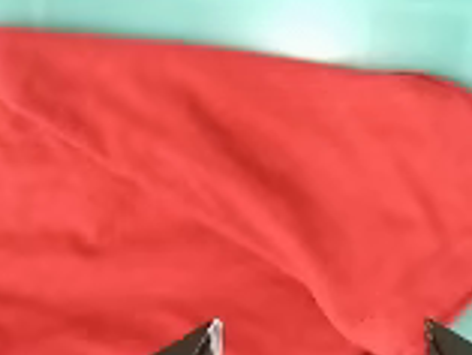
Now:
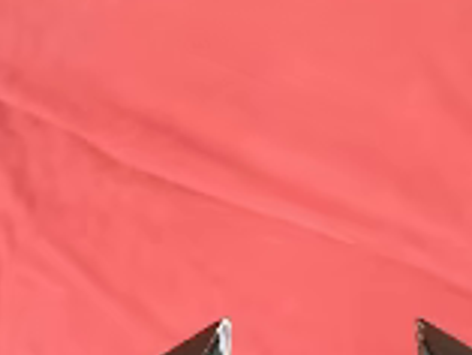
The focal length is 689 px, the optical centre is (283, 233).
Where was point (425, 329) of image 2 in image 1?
on the gripper
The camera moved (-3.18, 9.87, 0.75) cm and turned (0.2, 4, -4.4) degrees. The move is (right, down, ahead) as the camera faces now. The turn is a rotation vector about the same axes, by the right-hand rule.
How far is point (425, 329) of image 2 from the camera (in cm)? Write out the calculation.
Match in image 1: it moves with the camera, so can't triangulate
Depth by eye ≈ 15.8 cm
